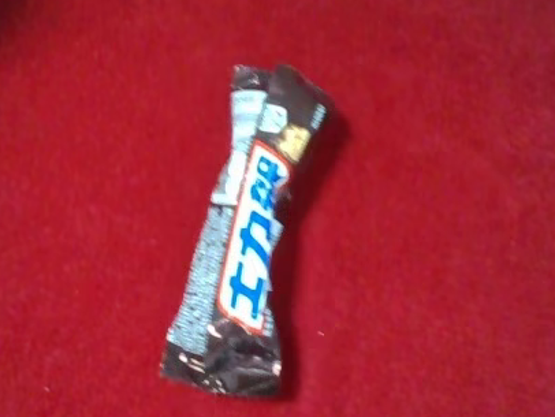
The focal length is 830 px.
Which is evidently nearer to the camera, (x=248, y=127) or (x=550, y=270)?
(x=248, y=127)

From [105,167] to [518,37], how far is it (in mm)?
167

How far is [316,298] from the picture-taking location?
309 mm

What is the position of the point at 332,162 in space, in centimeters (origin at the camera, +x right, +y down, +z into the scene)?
(2.1, -1.8, 31.7)

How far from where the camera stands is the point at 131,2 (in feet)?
1.050

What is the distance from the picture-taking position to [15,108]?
31.1 centimetres

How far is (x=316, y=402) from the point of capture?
0.304 m

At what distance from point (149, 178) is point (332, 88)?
0.078 m

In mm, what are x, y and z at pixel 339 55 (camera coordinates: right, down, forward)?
(24, -59, 323)

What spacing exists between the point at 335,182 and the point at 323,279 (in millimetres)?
37

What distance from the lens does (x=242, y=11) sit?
32.3 centimetres

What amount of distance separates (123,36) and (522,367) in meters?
0.194

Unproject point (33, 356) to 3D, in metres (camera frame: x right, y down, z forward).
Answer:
(-0.088, 0.054, 0.300)

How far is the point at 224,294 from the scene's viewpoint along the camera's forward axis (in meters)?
0.284

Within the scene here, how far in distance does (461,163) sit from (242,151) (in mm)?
87

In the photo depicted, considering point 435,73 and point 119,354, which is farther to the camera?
point 435,73

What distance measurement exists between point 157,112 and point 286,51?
0.055 metres

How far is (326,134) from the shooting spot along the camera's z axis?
0.318 metres

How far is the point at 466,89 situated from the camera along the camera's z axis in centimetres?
32.5

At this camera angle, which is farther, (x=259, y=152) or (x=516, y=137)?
(x=516, y=137)

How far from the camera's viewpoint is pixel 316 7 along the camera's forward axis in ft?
1.067
